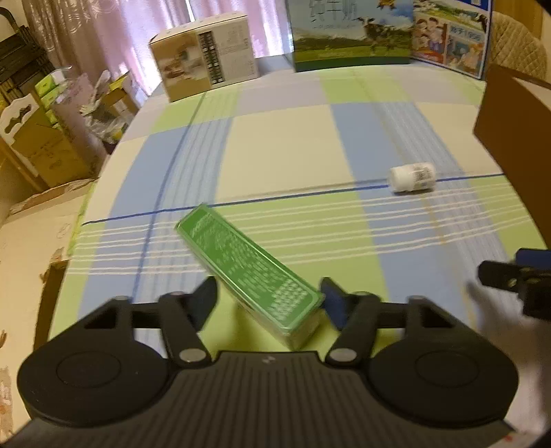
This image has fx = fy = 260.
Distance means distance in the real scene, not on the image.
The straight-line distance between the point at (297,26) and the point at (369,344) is 48 cm.
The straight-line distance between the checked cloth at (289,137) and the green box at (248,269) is 22 cm.
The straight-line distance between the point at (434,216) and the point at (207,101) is 39 cm.
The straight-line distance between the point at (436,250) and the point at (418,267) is 3 cm.
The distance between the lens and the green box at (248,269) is 14 cm.
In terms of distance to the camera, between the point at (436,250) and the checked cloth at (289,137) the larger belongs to the checked cloth at (289,137).
